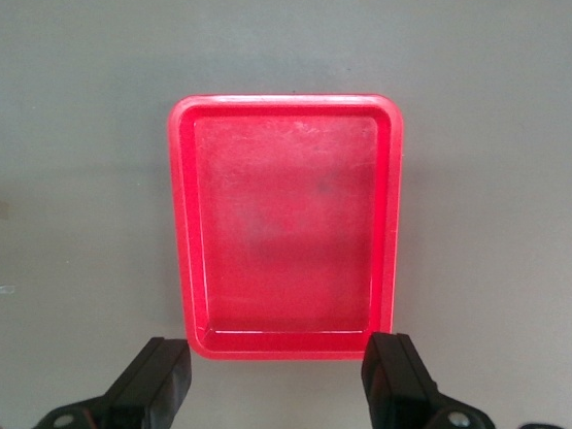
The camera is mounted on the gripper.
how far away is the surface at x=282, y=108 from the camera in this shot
Seen from the camera, the surface at x=282, y=108 lies at a depth of 45.6 cm.
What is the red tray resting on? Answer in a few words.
A plain grey surface.
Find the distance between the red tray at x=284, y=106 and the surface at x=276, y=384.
From the red tray at x=284, y=106 to the surface at x=276, y=384 it is 38.0 cm.
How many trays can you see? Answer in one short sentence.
There is one tray.
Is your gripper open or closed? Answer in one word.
Open
